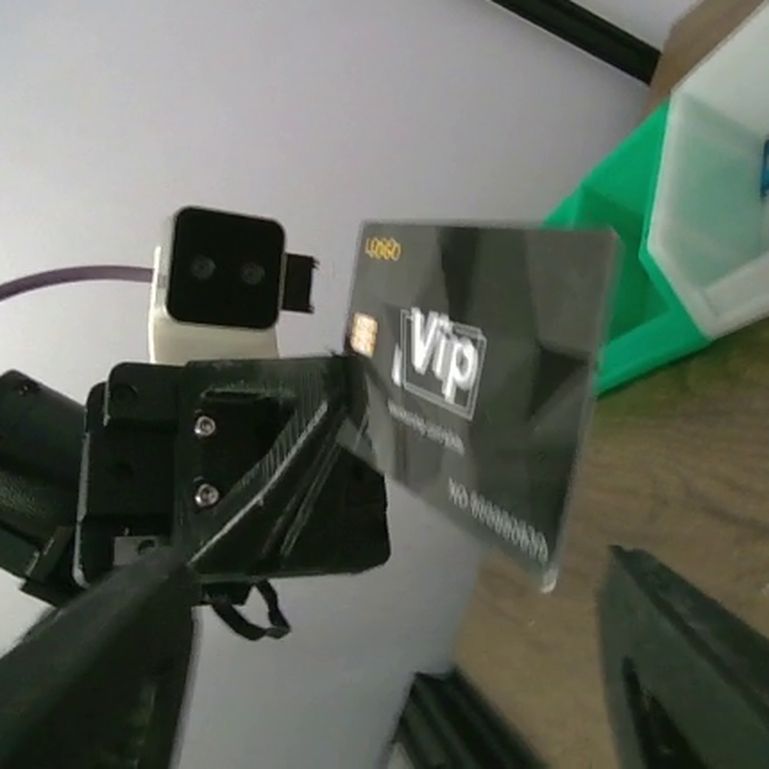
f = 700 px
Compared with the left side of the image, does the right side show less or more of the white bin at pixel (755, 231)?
More.

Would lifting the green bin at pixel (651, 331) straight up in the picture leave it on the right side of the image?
Yes.

